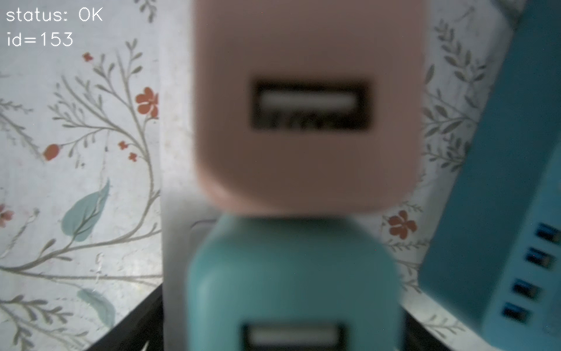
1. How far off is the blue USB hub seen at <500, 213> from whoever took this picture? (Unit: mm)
About 81mm
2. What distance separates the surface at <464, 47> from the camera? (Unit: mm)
About 98mm
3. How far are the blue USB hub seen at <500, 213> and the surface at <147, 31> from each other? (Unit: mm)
About 170mm
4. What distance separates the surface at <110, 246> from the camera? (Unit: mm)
About 97mm
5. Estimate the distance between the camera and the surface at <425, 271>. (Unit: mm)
About 102mm
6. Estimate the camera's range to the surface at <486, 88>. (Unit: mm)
About 100mm
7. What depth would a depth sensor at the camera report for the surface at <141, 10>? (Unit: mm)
About 90mm
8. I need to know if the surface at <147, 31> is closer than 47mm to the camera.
No
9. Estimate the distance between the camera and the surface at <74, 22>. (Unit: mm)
About 89mm
